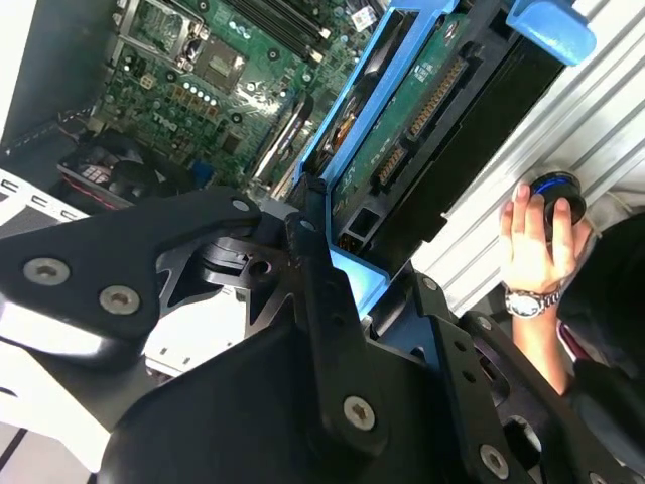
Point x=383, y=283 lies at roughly 127 millimeters from the camera.
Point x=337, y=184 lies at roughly 153 millimeters from the camera.
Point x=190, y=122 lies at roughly 413 millimeters from the camera.
